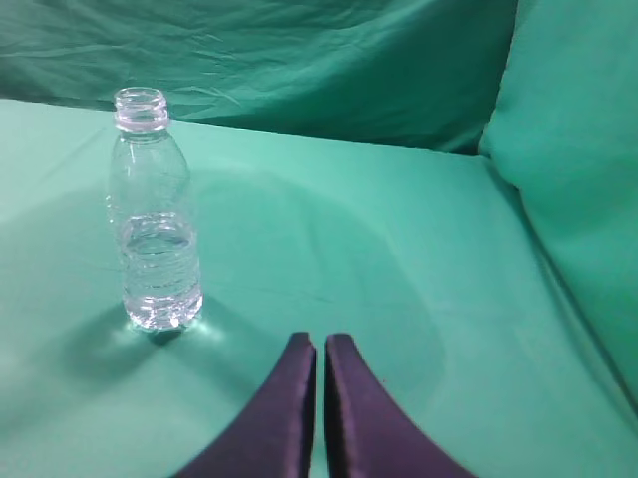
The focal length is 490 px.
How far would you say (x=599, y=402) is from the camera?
343mm

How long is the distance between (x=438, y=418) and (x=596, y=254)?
193 millimetres

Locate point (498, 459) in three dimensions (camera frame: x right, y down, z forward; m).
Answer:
(0.109, 0.147, 0.303)

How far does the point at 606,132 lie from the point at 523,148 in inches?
6.23

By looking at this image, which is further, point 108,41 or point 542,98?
point 108,41

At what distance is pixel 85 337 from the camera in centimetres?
37.0

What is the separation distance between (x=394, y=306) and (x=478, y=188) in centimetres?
25.7

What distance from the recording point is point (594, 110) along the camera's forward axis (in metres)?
0.42

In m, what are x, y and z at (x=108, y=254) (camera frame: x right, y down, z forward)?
(-0.197, 0.031, 0.454)

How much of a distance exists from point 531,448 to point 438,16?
0.53 meters

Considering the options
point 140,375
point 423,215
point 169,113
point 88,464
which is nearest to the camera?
point 88,464

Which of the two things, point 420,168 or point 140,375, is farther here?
point 420,168

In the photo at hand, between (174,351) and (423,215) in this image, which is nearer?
(174,351)

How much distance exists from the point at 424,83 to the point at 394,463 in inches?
26.93

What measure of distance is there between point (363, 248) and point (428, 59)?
1.090 ft

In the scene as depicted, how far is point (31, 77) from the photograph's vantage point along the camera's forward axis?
745 mm

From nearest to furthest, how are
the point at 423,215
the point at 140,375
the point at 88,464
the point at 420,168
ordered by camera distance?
the point at 88,464 < the point at 140,375 < the point at 423,215 < the point at 420,168

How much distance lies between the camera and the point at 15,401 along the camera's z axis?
320mm

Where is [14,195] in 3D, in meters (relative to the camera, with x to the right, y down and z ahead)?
(-0.329, -0.027, 0.529)

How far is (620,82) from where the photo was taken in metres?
0.39

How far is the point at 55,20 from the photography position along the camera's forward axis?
70.4 cm

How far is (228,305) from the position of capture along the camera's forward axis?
1.339 ft

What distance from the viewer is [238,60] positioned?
2.321ft
